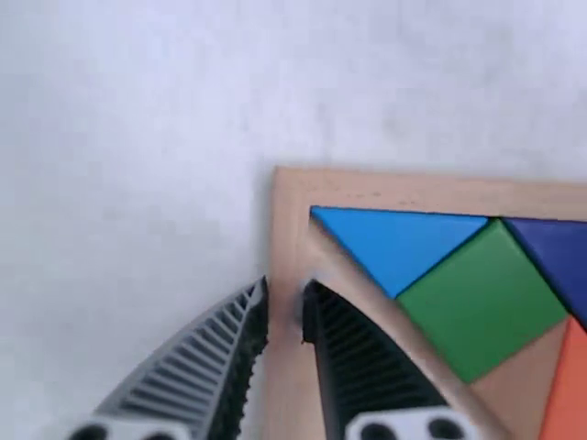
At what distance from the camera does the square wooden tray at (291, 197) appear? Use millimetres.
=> Roughly 111 mm
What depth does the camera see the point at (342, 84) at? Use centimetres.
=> Roughly 10.9 cm
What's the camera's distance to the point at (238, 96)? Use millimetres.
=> Roughly 110 mm
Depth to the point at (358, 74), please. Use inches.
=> Roughly 4.3 in
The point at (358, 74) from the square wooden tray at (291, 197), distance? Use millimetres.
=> Roughly 36 mm
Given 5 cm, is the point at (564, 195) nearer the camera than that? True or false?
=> False
